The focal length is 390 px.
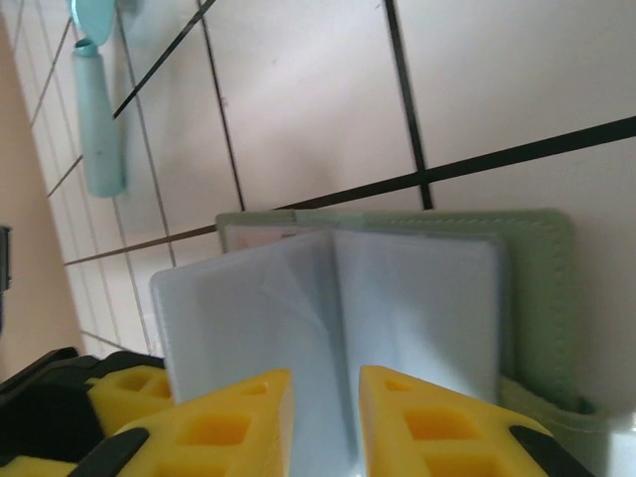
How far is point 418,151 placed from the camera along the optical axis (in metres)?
0.114

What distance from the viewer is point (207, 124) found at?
198mm

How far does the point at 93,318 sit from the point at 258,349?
459 mm

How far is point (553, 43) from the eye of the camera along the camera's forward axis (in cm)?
8.5

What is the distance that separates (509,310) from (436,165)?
43 mm

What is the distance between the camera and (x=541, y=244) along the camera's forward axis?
93 millimetres

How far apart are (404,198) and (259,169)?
3.00 inches

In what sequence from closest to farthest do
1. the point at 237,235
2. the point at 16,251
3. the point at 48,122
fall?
the point at 237,235 → the point at 48,122 → the point at 16,251

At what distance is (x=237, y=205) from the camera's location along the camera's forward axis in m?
0.192

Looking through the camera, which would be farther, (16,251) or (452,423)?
(16,251)

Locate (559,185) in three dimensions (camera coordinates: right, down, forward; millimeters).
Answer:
(55, -13, 89)

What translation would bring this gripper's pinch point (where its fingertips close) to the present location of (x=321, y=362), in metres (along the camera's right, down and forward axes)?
(-0.001, 0.007, 0.043)

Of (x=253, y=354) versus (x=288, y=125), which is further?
(x=288, y=125)

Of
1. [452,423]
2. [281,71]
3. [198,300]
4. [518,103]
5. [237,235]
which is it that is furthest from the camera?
[237,235]

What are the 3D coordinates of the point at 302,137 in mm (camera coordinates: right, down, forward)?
(-6, -40, 149)

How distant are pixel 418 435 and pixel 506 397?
4.4cm

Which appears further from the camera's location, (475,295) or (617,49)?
(475,295)

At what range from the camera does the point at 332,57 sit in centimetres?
13.1

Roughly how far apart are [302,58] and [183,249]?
15.3cm

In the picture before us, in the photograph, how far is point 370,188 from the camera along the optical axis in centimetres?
13.0

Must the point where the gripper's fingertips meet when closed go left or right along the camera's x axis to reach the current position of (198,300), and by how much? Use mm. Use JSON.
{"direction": "left", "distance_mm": 37}

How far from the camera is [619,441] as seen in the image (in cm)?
8.9

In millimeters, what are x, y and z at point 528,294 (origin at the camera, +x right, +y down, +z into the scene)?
(52, 13, 97)

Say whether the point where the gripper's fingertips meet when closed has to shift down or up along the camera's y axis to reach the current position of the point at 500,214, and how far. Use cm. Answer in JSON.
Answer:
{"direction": "up", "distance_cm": 4.2}

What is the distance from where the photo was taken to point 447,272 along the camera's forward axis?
0.348 feet

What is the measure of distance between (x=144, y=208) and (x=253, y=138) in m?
0.152

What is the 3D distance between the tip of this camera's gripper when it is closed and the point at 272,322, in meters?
0.037
